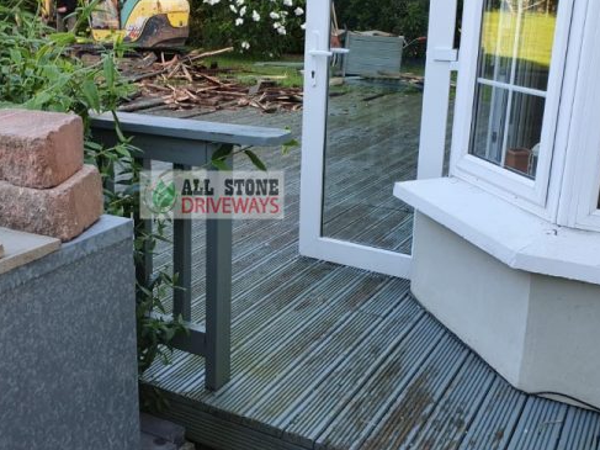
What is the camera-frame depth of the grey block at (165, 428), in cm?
227.1
